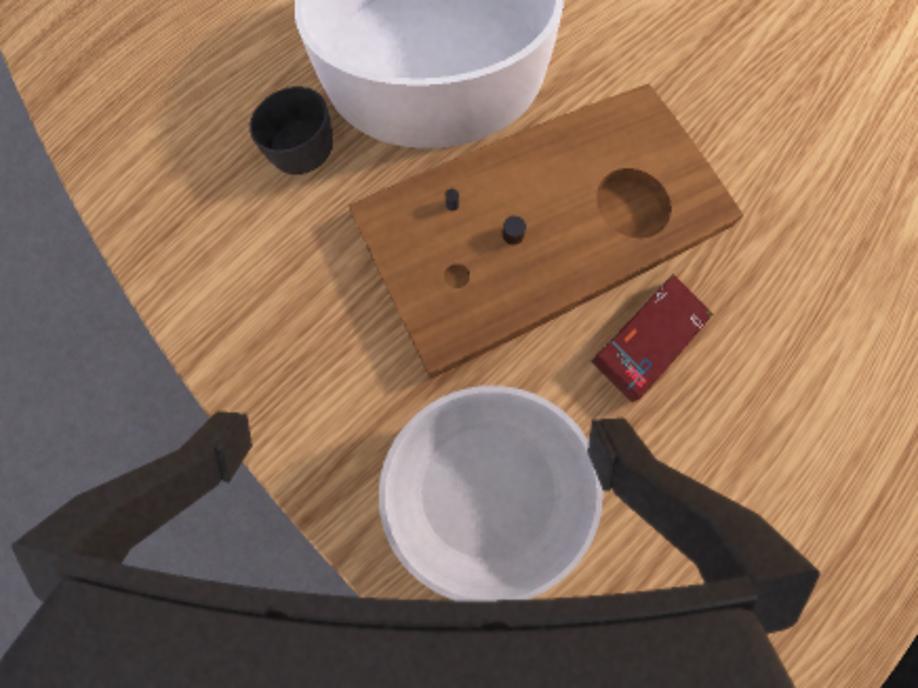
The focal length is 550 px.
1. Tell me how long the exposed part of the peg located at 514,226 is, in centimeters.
about 1 cm
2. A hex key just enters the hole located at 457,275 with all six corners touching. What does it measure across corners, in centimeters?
about 1 cm
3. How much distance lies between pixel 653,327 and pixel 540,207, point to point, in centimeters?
about 7 cm
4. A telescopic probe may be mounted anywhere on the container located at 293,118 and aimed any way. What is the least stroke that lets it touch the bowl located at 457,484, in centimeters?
about 13 cm
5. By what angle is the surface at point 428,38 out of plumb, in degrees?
about 90 deg
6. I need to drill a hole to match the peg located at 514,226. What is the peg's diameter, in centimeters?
about 1 cm
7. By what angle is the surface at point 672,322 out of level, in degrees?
about 0 deg
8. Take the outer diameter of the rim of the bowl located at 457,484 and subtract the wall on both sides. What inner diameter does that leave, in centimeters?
about 8 cm
